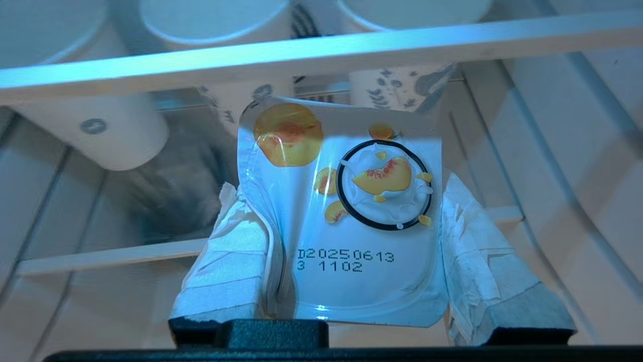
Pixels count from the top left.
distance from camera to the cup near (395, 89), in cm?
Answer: 18.5 cm
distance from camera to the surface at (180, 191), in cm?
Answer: 28.5 cm
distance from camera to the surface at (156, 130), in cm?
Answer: 22.6 cm
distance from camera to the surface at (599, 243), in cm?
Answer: 12.5 cm
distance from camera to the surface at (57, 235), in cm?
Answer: 22.2 cm
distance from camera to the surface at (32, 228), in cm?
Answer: 20.5 cm
